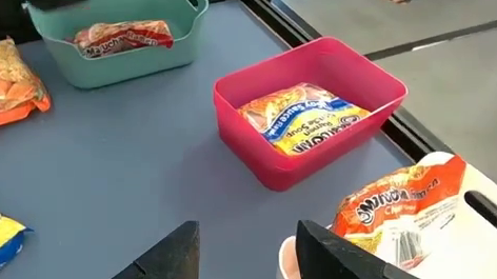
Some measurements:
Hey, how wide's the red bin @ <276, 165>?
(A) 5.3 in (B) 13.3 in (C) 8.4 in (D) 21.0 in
A
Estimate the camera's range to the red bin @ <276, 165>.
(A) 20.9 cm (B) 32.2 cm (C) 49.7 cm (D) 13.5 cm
B
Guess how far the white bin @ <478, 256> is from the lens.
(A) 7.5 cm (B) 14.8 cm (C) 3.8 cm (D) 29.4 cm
D
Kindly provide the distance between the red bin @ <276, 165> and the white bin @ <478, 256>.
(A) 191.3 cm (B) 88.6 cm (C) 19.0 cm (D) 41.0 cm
C
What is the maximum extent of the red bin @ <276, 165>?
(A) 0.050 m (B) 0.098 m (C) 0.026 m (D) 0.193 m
D
